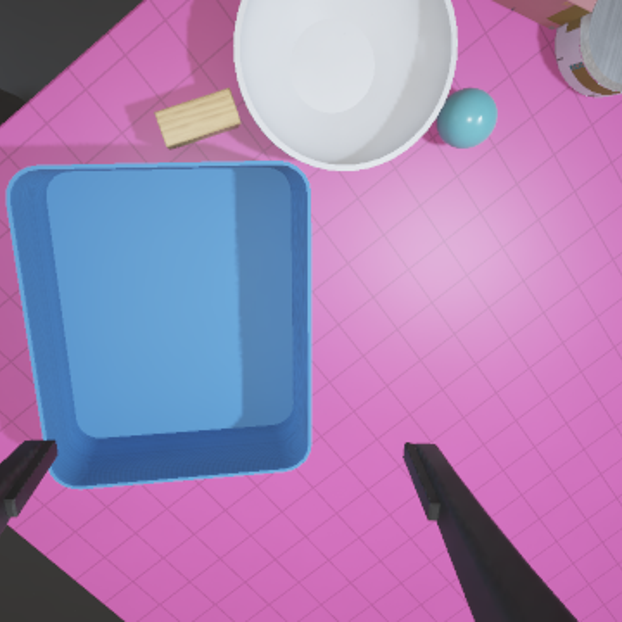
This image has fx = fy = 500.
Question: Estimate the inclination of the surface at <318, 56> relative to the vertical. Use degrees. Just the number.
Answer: 90

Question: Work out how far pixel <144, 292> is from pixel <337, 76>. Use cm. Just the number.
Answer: 22

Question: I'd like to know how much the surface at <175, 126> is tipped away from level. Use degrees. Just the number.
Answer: 0

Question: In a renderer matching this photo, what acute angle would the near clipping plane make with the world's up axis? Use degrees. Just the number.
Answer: 71

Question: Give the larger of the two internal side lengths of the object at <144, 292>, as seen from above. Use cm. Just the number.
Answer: 22

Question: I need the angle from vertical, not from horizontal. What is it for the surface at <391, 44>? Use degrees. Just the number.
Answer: 60

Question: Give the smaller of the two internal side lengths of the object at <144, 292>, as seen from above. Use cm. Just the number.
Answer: 18

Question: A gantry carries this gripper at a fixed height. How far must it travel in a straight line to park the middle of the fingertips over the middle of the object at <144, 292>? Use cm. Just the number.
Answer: 5

